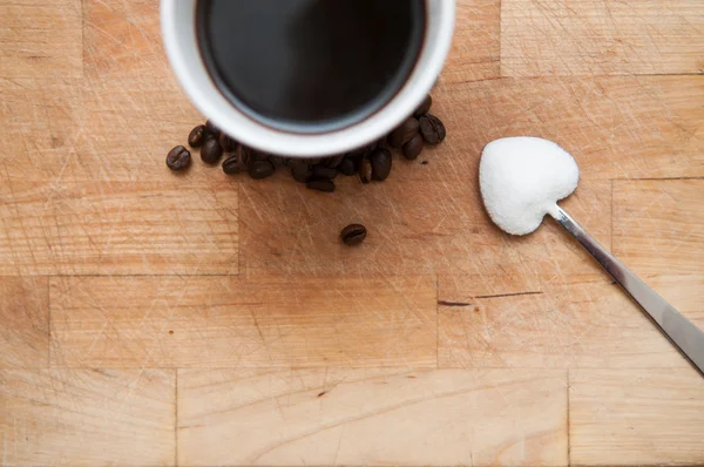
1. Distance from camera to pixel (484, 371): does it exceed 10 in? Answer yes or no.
Yes.
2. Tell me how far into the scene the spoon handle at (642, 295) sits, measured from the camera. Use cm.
42 cm.
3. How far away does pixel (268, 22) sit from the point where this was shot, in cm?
36 cm.
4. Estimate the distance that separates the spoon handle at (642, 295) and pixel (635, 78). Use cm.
8 cm.
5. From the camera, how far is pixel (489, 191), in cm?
41 cm.
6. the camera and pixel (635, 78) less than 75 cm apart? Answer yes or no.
Yes.
